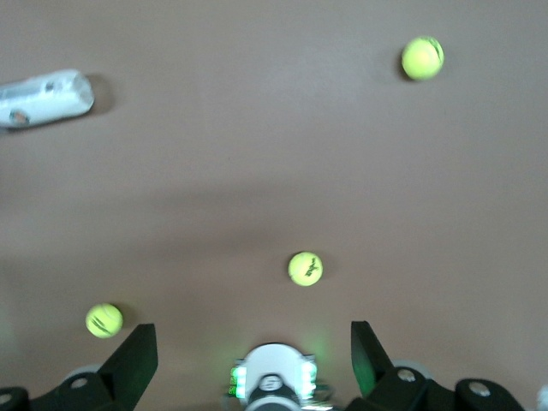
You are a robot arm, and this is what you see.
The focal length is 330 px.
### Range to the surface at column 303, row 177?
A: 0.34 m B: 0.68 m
B: 0.68 m

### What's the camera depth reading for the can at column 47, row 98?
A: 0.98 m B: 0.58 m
B: 0.58 m

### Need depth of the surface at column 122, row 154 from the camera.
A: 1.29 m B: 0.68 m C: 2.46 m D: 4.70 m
B: 0.68 m

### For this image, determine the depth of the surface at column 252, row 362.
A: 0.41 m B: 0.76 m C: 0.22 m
B: 0.76 m

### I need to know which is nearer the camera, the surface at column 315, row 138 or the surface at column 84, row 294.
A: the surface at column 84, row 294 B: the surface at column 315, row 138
B: the surface at column 315, row 138

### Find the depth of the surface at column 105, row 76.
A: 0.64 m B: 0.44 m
A: 0.64 m

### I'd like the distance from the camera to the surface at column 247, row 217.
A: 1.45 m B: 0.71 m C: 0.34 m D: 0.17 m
B: 0.71 m

